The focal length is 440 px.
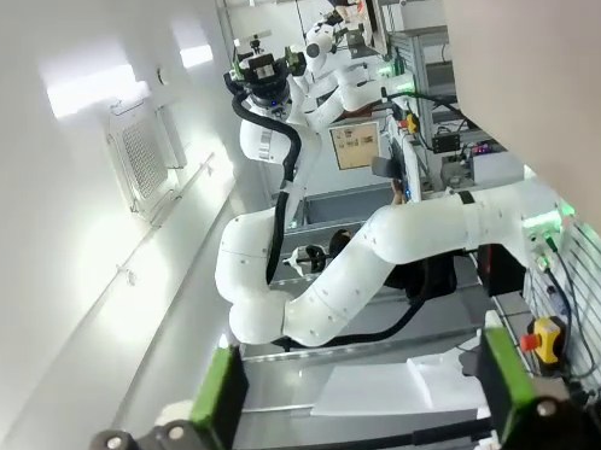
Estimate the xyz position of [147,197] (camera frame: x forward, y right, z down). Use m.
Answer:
(3.035, -1.098, -0.199)

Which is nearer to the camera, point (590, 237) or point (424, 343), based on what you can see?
point (590, 237)

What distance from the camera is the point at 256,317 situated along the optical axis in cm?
90.5

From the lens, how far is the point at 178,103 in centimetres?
366.7

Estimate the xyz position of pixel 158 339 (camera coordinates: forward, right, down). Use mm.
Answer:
(2883, -985, 796)

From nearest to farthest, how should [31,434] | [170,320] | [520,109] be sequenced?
[520,109] → [31,434] → [170,320]

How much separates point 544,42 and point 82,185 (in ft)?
8.094

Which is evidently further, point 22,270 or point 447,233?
point 22,270

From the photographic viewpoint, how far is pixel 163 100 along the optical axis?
133.59 inches

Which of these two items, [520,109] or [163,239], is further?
[163,239]

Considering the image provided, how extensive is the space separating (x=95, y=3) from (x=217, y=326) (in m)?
2.815

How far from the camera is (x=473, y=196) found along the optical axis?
780 millimetres

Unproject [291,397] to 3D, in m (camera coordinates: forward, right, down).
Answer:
(3.305, -0.072, 1.366)

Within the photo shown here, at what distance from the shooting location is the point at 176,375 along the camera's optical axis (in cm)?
300.9

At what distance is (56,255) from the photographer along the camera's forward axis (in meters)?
2.053

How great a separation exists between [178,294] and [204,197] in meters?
1.082

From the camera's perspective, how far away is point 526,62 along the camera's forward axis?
0.490m

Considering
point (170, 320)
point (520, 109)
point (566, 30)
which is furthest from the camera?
point (170, 320)

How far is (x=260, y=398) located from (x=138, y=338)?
1.171m

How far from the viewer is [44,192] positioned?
6.624 ft

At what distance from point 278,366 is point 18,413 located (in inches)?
90.71

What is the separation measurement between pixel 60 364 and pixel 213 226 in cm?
227.4

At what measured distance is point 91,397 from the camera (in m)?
2.097
